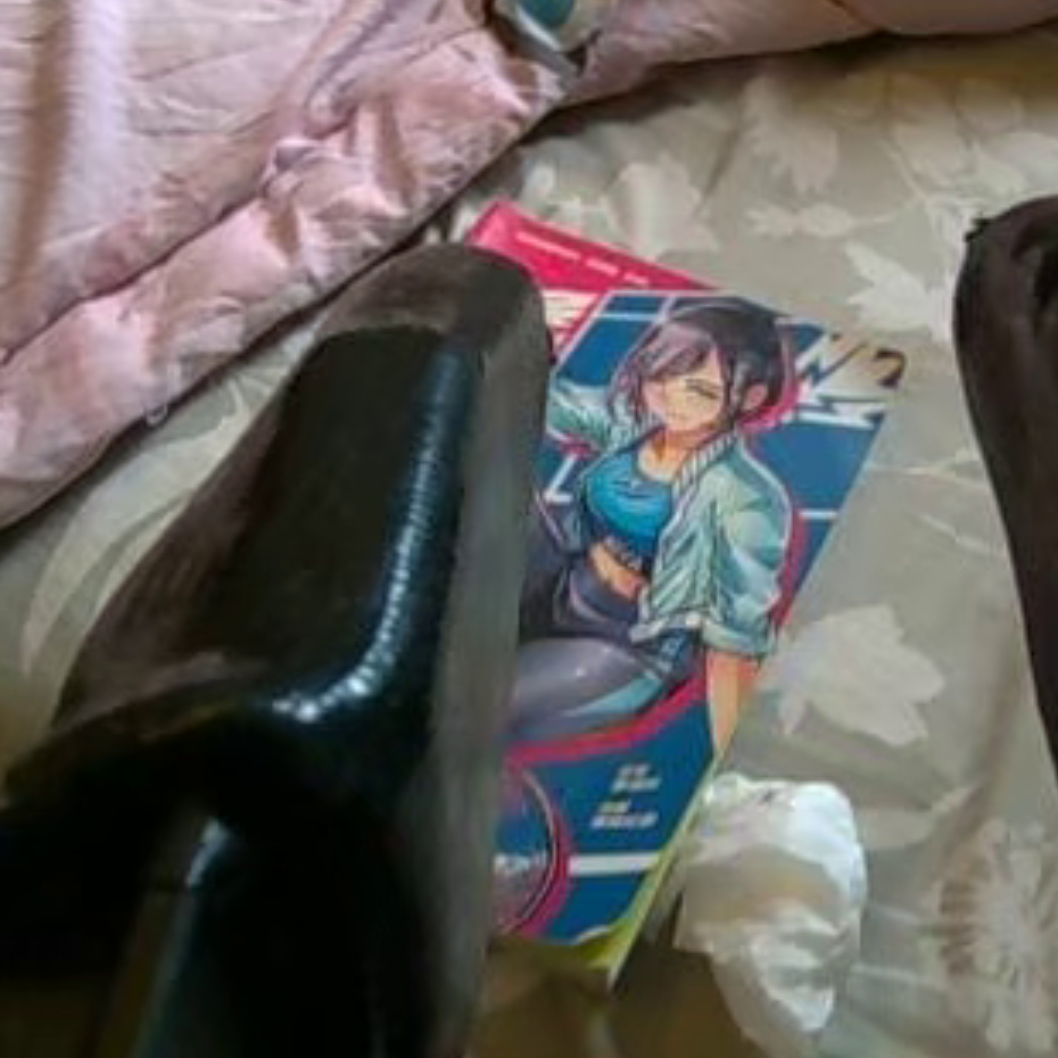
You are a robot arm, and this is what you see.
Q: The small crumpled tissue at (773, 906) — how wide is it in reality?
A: A gripper closing on the small crumpled tissue at (773, 906) needs an opening of about 4.4 centimeters.
